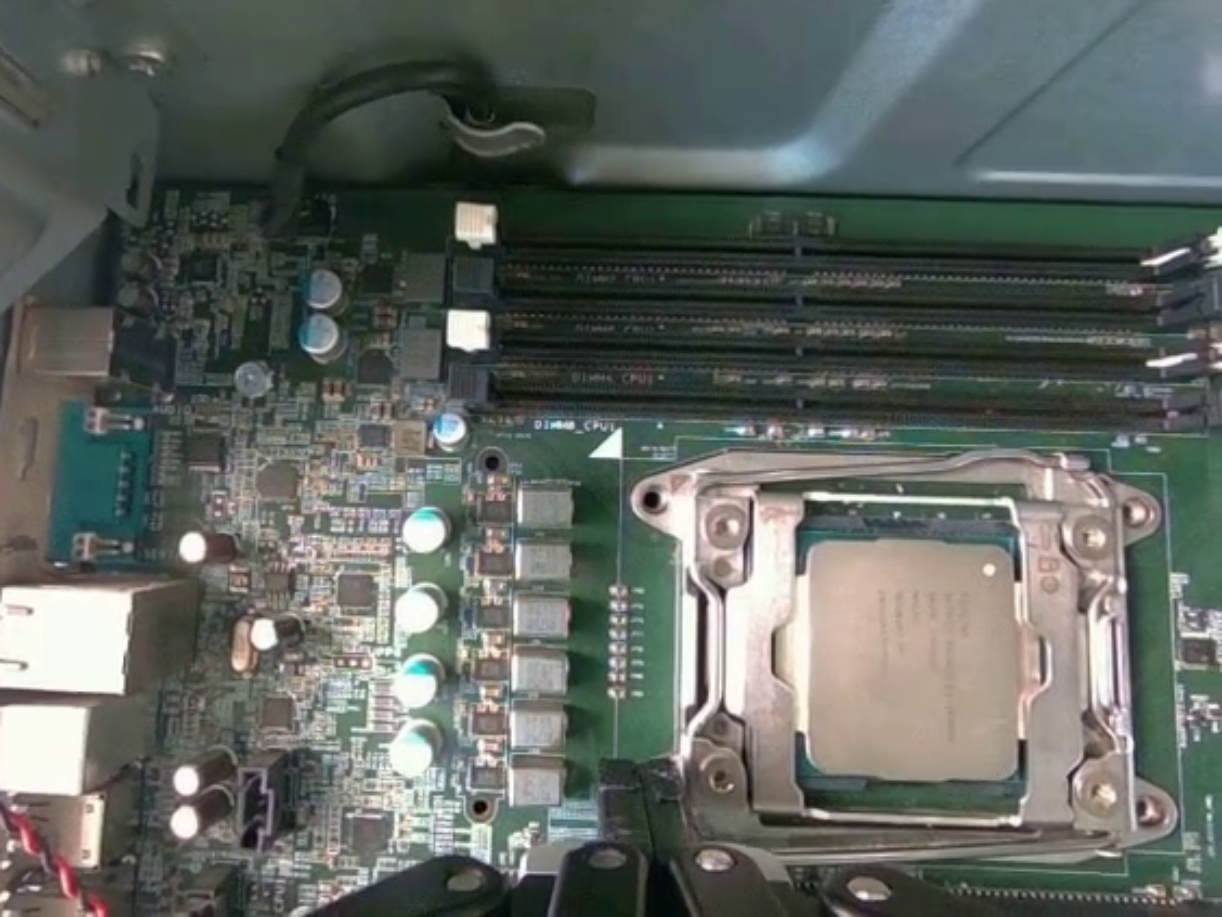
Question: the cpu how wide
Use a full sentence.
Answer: The real-world width of the cpu is close to 1.6 in.

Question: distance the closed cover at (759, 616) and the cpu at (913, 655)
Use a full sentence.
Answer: Between the closed cover and the cpu, the distance is 1.1 in.

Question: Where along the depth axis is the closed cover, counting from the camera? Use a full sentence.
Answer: In camera coordinates, the closed cover has a depth of 6.3 in.

